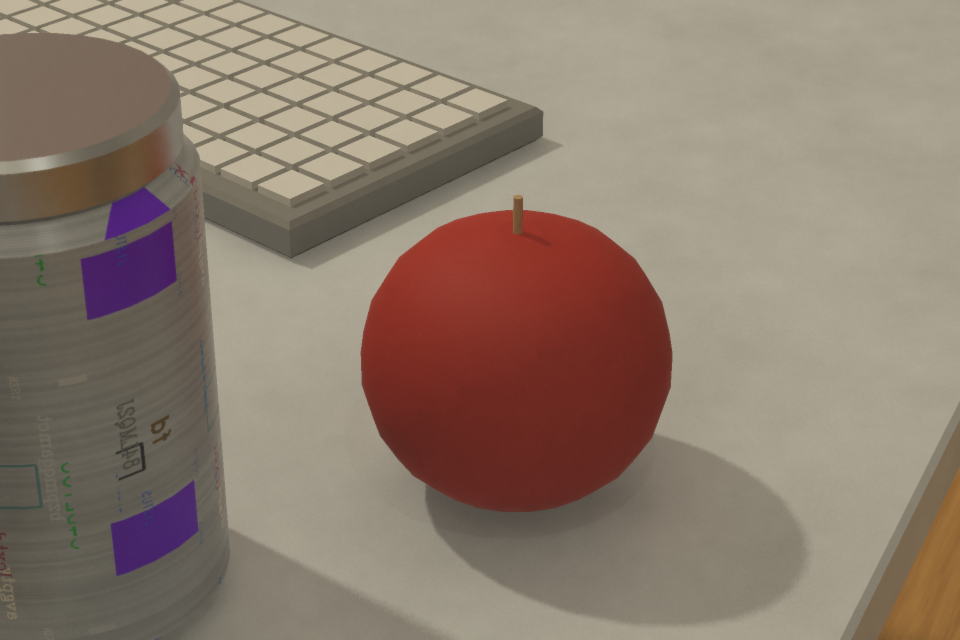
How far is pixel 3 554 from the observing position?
0.46 meters

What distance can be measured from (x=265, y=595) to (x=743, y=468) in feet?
0.46

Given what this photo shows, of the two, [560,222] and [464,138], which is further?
[464,138]

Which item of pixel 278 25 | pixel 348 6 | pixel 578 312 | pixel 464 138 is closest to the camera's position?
pixel 578 312

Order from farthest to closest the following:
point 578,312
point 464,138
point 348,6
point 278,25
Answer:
point 348,6
point 278,25
point 464,138
point 578,312

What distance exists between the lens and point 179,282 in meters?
0.45

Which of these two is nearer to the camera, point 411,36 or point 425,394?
point 425,394

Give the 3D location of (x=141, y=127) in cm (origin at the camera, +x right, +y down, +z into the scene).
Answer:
(-7.4, -4.2, 43.0)

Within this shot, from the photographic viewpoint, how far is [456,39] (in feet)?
2.73

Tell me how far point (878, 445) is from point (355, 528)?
153 mm

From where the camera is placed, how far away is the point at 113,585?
468 millimetres

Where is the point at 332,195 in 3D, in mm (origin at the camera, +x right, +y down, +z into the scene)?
(-50, -42, 674)

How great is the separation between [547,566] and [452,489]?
32 mm

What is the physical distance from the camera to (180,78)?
2.474 feet

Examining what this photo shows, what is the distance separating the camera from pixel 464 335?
49.5cm

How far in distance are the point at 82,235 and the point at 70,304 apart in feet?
0.05

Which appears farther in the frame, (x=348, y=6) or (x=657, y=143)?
(x=348, y=6)

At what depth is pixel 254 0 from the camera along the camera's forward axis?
872mm

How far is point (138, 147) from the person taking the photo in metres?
0.43

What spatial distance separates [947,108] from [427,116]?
0.681ft

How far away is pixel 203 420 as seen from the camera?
47.4 cm

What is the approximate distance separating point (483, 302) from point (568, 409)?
34mm

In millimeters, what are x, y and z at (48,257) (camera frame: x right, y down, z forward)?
(-92, -13, 421)
